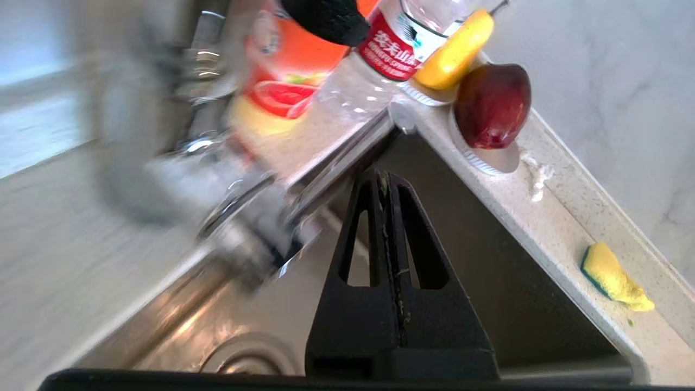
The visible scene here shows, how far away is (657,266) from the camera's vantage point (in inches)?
16.70

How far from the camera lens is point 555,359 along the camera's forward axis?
45.1cm

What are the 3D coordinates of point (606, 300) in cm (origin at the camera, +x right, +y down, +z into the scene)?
(28.5, 11.4, 38.9)

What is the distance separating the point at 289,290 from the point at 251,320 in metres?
0.061

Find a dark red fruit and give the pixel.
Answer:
(491, 106)

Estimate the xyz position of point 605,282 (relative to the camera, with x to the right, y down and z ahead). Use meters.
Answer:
(0.282, 0.094, 0.387)

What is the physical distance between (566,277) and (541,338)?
114mm

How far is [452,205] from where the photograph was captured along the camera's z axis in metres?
0.408

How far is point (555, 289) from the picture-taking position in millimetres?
393

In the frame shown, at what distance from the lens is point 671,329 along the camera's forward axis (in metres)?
0.422

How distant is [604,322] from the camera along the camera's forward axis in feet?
1.263

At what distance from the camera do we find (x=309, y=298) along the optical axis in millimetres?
475

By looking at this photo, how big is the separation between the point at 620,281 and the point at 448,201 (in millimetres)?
207

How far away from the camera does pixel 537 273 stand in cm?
39.6

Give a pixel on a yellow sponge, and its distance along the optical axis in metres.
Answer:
(610, 276), 0.389 metres

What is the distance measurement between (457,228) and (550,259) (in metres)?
0.103

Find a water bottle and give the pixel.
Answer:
[374,65]
